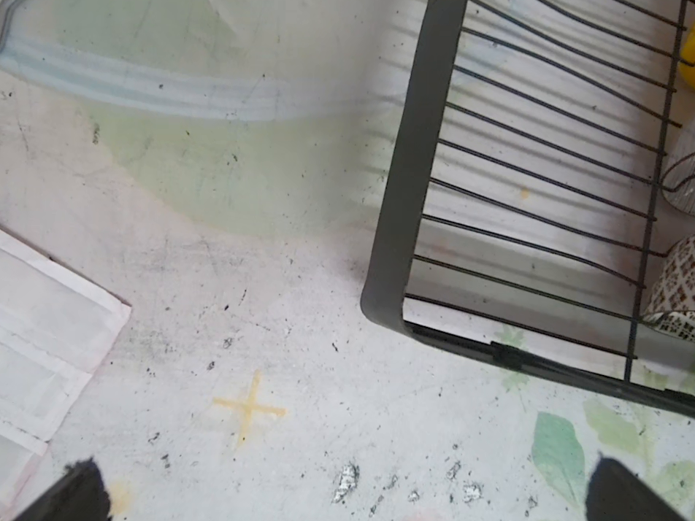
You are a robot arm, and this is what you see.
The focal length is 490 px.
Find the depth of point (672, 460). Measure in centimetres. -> 30.5 cm
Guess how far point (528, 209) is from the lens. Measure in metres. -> 0.271 m
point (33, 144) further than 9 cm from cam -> Yes
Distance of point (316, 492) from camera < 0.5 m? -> Yes
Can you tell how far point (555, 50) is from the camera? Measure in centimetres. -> 27.2 cm
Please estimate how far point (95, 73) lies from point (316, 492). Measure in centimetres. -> 20.4 cm
